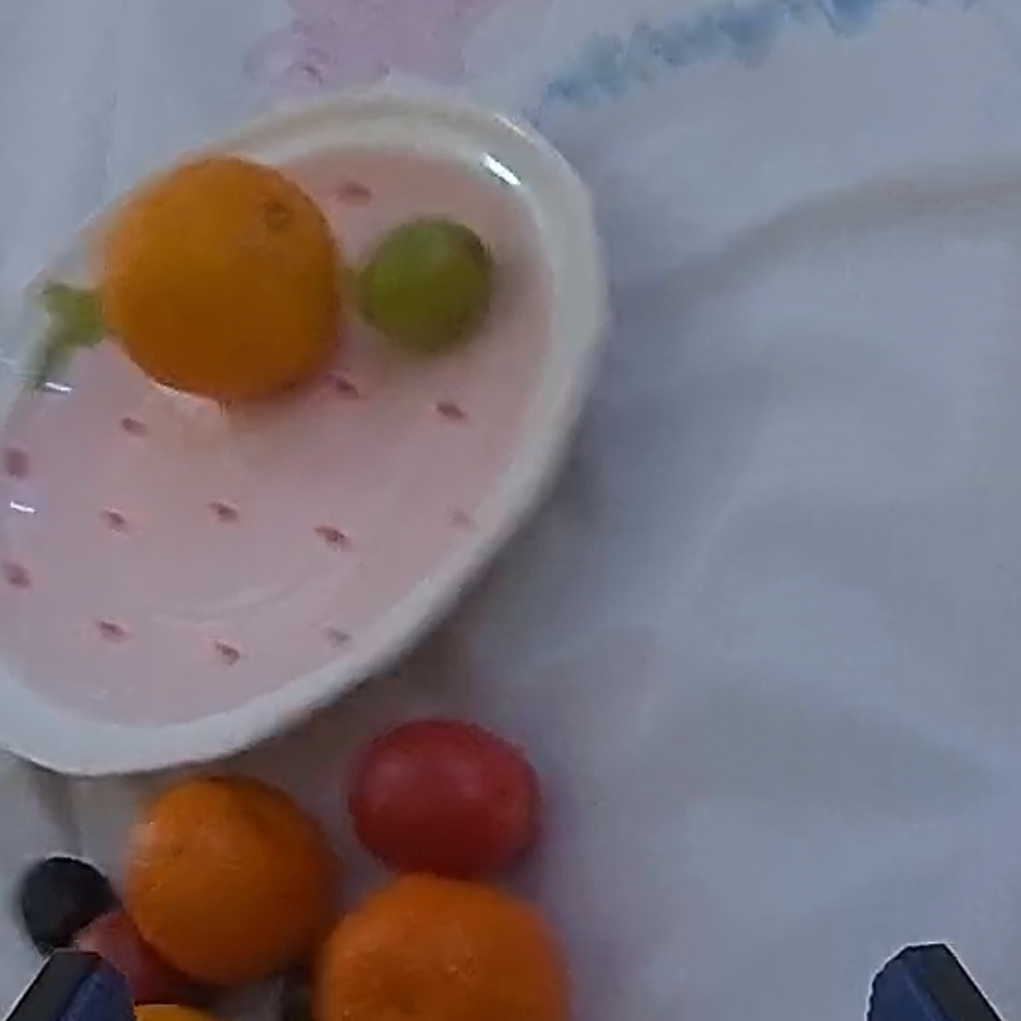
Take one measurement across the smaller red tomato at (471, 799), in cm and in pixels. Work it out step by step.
True size ~ 3.6 cm
Opposite edges: (348, 799), (539, 799)
Apparent size = 539 - 348 = 191 px
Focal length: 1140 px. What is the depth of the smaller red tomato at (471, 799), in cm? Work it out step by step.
Distance = focal length * true size / apparent size = 1140 * 3.6 / 191 = 21.5 cm
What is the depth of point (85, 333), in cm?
31.0
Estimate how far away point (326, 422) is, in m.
0.275
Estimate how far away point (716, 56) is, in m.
0.251
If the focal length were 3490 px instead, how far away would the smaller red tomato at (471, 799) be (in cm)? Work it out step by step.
Distance = focal length * true size / apparent size = 3490 * 3.6 / 191 = 65.8 cm
